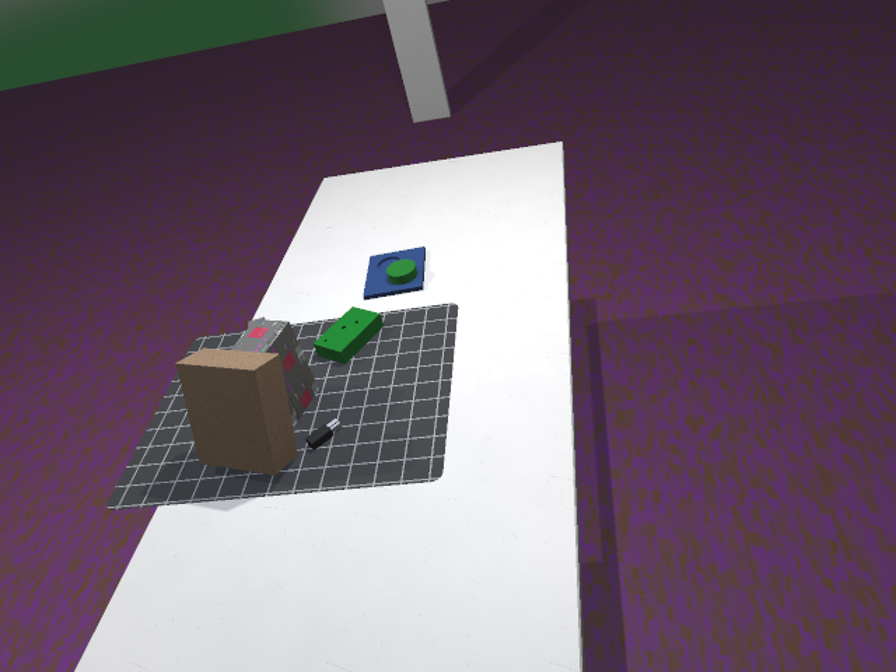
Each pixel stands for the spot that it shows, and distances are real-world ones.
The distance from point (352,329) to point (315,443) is 0.204m.
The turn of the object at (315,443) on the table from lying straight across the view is 43 deg.
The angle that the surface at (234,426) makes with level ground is 71 deg.
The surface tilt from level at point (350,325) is 0 deg.
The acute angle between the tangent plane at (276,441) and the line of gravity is 0 deg.
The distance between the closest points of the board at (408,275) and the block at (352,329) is 0.047m.
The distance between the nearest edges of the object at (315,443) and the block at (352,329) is 0.117m.
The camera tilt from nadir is 53 deg.
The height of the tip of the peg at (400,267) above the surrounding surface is 0.016m.
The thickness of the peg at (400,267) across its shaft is 0.047m.
